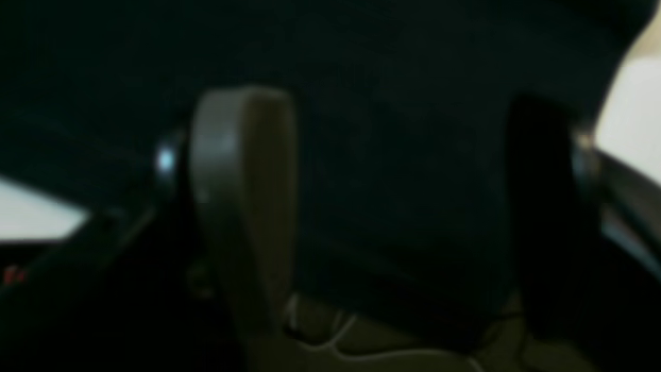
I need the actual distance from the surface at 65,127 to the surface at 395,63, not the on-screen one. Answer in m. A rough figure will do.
Around 0.09 m, point to point.
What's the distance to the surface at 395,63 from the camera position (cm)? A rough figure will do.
Somewhere near 16 cm.
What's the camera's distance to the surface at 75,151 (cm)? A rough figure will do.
16 cm from the camera.
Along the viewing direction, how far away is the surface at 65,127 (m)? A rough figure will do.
0.16 m, roughly.
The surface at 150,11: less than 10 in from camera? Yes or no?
yes
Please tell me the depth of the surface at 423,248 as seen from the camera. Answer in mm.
Maybe 153 mm.
